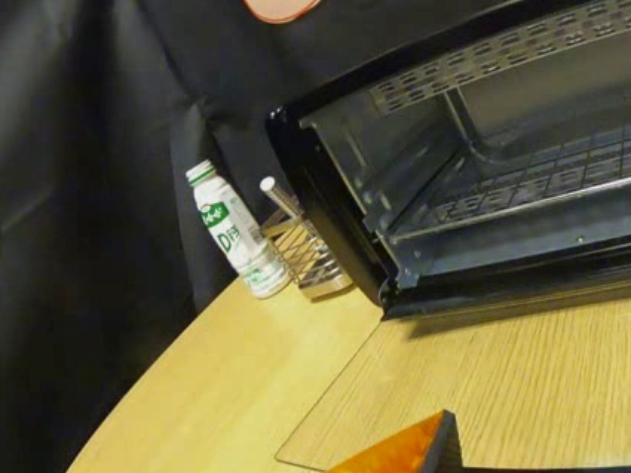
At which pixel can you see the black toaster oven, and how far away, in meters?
(603, 111), 0.356 meters

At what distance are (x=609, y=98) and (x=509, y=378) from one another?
298 mm

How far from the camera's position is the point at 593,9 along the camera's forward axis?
0.534ft

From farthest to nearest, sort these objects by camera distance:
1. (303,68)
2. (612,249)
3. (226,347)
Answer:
1. (303,68)
2. (226,347)
3. (612,249)

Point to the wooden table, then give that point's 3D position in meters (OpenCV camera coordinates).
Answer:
(217, 380), at (-0.111, 0.158, 0.469)

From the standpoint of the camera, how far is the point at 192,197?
1038 millimetres

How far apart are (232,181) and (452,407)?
92.3cm

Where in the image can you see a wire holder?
(303,248)

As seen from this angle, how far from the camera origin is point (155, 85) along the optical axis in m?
1.013

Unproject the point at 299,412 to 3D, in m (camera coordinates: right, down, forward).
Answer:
(-0.022, 0.139, 0.329)

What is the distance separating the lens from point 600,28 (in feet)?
0.554

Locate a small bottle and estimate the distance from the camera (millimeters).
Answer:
(232, 229), 562 millimeters

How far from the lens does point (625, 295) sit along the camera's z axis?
0.744ft

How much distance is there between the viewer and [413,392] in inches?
10.80

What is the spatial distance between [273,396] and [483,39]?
1.052 ft

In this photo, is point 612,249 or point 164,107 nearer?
point 612,249

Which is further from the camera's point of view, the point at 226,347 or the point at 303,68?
the point at 303,68

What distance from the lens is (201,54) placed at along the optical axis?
3.174 ft

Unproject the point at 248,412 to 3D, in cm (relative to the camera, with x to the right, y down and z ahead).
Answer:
(-6.7, 15.7, 37.2)

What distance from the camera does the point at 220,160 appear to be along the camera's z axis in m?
1.079

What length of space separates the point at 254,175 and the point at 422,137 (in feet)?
2.416
